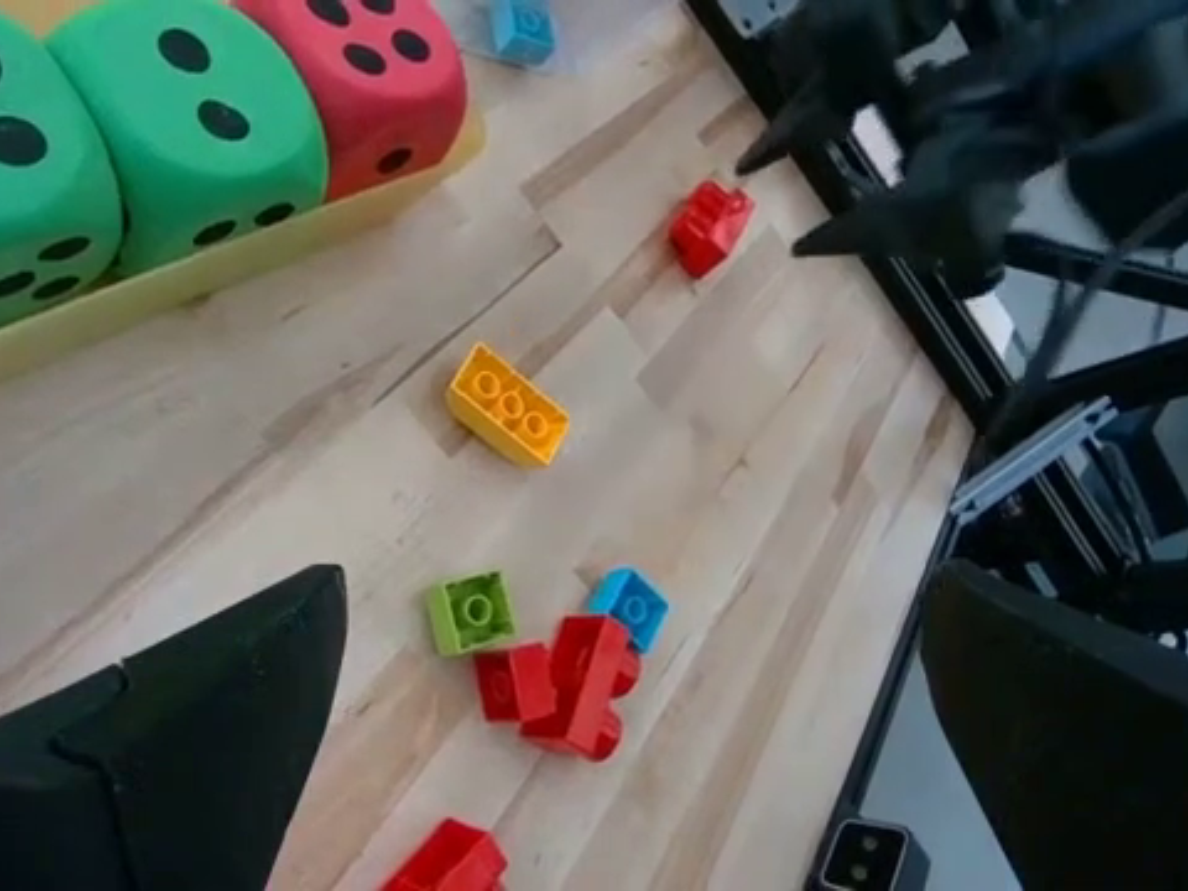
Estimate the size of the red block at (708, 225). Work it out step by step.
True size ≈ 5.9 cm
Endpoints: (684, 265), (730, 192)
Apparent size = sqrt((730 - 684)^2 + (265 - 192)^2) = 86 px
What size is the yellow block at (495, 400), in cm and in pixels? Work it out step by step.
True size ≈ 6.3 cm
Endpoints: (459, 373), (557, 449)
Apparent size = sqrt((557 - 459)^2 + (449 - 373)^2) = 124 px
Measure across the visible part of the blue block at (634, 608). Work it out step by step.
True size ≈ 4.0 cm
Endpoints: (601, 581), (660, 630)
Apparent size = sqrt((660 - 601)^2 + (630 - 581)^2) = 77 px
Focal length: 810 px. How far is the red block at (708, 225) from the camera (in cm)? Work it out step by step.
Depth = focal length * true size / apparent size = 810 * 5.9 / 86 = 55.6 cm
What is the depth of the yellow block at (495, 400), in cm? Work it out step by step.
Depth = focal length * true size / apparent size = 810 * 6.3 / 124 = 41.2 cm
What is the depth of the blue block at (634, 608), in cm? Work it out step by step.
Depth = focal length * true size / apparent size = 810 * 4.0 / 77 = 42.1 cm
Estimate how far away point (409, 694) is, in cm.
35.1
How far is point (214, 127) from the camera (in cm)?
27.5
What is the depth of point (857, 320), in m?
0.645
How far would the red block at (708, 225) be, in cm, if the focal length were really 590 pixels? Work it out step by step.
Depth = focal length * true size / apparent size = 590 * 5.9 / 86 = 40.5 cm
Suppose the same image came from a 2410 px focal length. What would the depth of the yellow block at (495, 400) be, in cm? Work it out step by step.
Depth = focal length * true size / apparent size = 2410 * 6.3 / 124 = 122.4 cm
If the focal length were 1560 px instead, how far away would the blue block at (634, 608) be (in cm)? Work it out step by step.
Depth = focal length * true size / apparent size = 1560 * 4.0 / 77 = 81.0 cm
